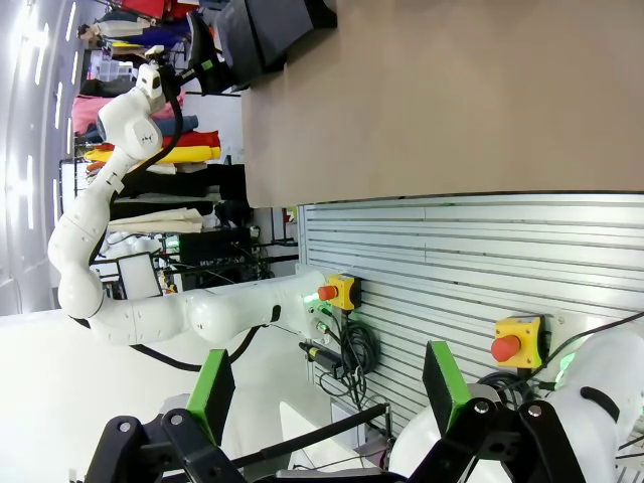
Roughly how much farther back than the spot at pixel x=615, y=100 is the spot at pixel x=332, y=267? Round it. Use a full sentence.

Relative to the camera, the spot at pixel x=332, y=267 is deeper than the spot at pixel x=615, y=100 by 75 cm.

Roughly how much farther back than the spot at pixel x=564, y=303 is the spot at pixel x=361, y=355? Round it. Use a full sentence.

Relative to the camera, the spot at pixel x=361, y=355 is deeper than the spot at pixel x=564, y=303 by 43 cm.

Roughly how much farther back than the spot at pixel x=636, y=259 is the spot at pixel x=333, y=347? Round it. Use a full sentence.

Relative to the camera, the spot at pixel x=333, y=347 is deeper than the spot at pixel x=636, y=259 by 66 cm.

Compute the norm of the vector from the spot at pixel x=636, y=259 to the spot at pixel x=332, y=267. Round it. Use a full sentence.

The Euclidean distance from the spot at pixel x=636, y=259 to the spot at pixel x=332, y=267 measures 77 cm.

In this photo, does the spot at pixel x=600, y=298 lie less than 30 cm from the point the shot was taken from?

No

Calculate the distance from the spot at pixel x=564, y=303 to the spot at pixel x=361, y=355. Round it. Use a full sentence.

The distance from the spot at pixel x=564, y=303 to the spot at pixel x=361, y=355 is 54 cm.

How far is the spot at pixel x=615, y=100 away from the spot at pixel x=333, y=347? Round it. Use a full sentence.

The real-world distance between the spot at pixel x=615, y=100 and the spot at pixel x=333, y=347 is approximately 92 cm.

